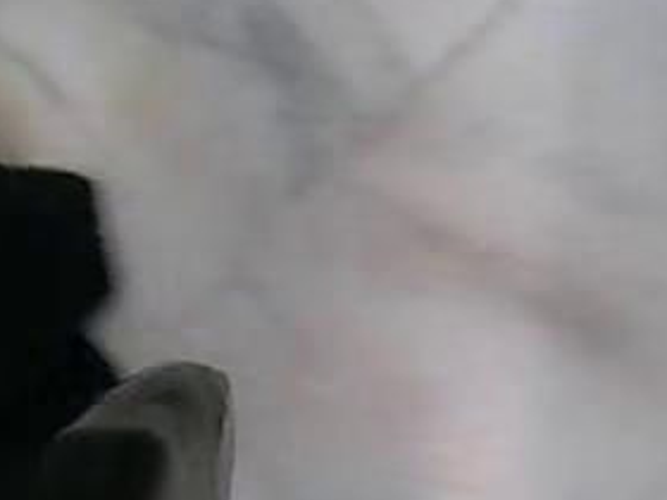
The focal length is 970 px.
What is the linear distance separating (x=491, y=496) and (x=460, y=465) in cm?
2.9

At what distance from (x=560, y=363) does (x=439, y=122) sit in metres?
0.188

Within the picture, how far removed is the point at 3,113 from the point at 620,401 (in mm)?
492

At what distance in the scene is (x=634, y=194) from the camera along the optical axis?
26.61 inches

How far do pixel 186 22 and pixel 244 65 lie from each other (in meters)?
0.054

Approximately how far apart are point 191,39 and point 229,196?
11.9 centimetres

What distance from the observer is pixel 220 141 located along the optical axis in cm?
70.3

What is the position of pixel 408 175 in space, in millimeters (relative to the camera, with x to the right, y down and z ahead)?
(53, -51, 688)

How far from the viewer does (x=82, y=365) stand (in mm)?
654

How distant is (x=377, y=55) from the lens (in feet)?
2.309

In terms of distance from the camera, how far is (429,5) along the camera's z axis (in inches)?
27.83

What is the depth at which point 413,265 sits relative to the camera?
26.63 inches

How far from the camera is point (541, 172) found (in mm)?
682

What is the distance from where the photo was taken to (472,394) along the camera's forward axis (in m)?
0.655

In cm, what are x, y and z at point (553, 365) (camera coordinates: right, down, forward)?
(15.1, 8.0, 65.6)

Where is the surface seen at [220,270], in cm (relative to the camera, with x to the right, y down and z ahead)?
(-8.0, 1.5, 68.8)

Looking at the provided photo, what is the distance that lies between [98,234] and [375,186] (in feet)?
0.656

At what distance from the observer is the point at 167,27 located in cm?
72.1
